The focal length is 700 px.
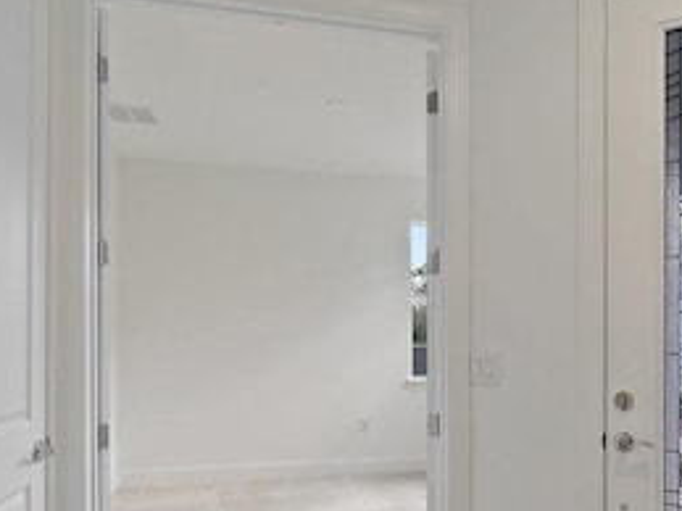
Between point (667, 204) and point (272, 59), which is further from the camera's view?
point (272, 59)

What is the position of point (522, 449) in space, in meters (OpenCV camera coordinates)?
(0.62, 0.66, 2.23)

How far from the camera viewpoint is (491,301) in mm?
2377

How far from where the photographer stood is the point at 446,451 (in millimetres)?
2408

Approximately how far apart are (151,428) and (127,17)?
351 cm

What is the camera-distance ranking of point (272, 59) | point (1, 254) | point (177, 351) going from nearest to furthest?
1. point (1, 254)
2. point (272, 59)
3. point (177, 351)

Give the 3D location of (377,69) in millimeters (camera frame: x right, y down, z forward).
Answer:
(239, -985, 3967)

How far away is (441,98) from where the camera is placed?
255 centimetres

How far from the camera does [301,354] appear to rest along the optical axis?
624 centimetres

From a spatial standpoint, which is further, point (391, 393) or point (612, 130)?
point (391, 393)

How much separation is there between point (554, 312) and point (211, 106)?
10.3ft

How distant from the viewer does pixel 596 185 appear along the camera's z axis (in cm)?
211

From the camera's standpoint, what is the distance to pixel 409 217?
6500 millimetres

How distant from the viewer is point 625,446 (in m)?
1.95

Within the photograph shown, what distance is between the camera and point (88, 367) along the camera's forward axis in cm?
223

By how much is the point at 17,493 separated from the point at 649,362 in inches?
68.7

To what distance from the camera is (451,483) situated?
93.3 inches

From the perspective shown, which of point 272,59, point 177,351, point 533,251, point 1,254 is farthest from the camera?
point 177,351

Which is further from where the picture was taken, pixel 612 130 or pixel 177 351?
pixel 177 351

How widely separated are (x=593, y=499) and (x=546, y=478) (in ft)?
0.61

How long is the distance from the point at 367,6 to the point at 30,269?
136cm

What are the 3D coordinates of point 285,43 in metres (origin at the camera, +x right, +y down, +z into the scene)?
(-0.23, -1.02, 3.69)

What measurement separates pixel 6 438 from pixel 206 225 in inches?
176
